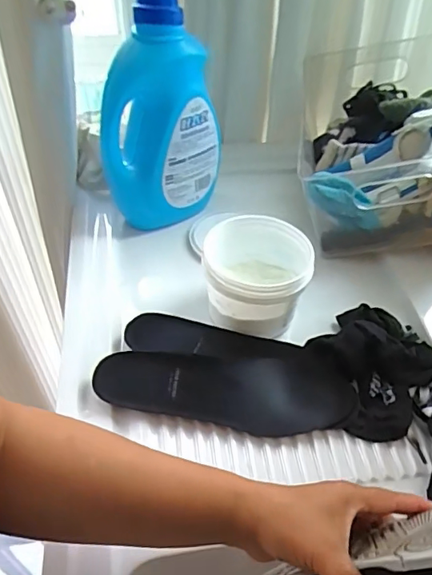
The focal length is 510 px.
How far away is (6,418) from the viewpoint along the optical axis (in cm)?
35.5

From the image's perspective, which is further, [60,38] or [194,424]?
[60,38]

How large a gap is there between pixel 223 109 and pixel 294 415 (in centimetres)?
53.8

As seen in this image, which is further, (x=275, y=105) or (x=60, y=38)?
(x=275, y=105)

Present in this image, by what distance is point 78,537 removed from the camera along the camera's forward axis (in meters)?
0.365

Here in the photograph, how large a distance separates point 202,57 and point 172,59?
49 millimetres

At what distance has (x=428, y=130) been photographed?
2.182ft

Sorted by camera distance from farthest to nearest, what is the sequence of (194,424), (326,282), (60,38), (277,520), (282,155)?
(282,155)
(326,282)
(60,38)
(194,424)
(277,520)

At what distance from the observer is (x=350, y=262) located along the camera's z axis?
0.743m

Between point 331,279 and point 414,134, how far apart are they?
0.223 meters

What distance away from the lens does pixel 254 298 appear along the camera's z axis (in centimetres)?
55.5

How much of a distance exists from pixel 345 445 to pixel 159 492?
24.6cm

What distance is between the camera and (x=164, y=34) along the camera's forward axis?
0.646 metres

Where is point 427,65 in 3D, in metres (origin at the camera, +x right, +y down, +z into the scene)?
(0.353, -0.364, 0.872)

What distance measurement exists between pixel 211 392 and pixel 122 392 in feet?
0.304

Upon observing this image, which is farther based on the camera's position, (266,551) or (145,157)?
(145,157)

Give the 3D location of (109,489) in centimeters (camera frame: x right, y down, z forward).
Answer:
(-7.5, 14.4, 35.2)

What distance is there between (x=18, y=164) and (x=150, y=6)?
0.934 ft

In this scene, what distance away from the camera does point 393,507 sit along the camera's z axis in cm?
35.7

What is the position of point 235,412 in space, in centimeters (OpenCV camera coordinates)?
(2.0, 13.0, 51.4)

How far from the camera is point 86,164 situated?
837 mm

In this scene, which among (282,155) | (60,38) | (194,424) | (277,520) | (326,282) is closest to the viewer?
(277,520)

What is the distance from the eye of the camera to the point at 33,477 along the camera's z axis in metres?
0.349
